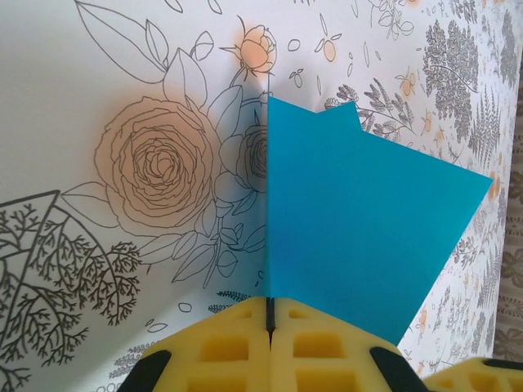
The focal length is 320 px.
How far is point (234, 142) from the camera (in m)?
0.113
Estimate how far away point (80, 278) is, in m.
0.081
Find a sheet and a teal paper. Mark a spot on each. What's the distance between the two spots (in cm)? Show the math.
Sheet: pixel (133, 108), depth ~ 8.7 cm
Teal paper: pixel (369, 214), depth ~ 10.7 cm
Offset across the image ~ 7.8 cm
Depth offset = 10.7 - 8.7 = 2.0 cm
Straight-line distance = sqrt(offset across the image**2 + depth offset**2) = sqrt(7.8**2 + 2.0**2) = 8.1 cm
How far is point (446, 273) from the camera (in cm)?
30.8
